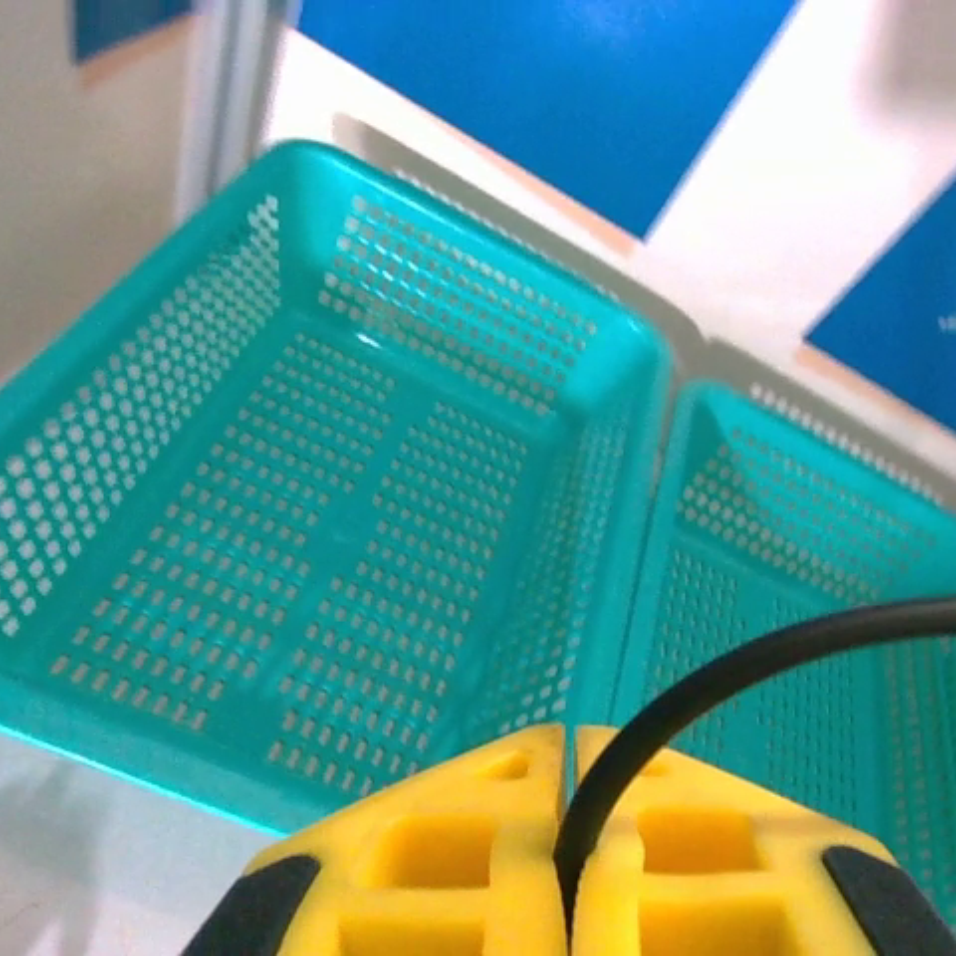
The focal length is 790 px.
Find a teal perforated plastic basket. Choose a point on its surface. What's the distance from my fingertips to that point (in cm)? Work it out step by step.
Where the fingertips would meet: pixel (571, 768), depth ≈ 9.4 cm
Teal perforated plastic basket: pixel (289, 536), depth ≈ 41.7 cm
Forward = object depth − fingertip depth = 41.7 − 9.4 = 32.3 cm
Right of the fingertips ≈ -14.5 cm
Down from the fingertips ≈ -0.3 cm
Straight-line distance = √(forward² + right² + down²) = √(32.3² + (-14.5)² + (-0.3)²) = 35.4 cm
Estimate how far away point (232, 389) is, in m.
0.449
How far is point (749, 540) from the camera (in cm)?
54.6
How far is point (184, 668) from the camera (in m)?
0.359
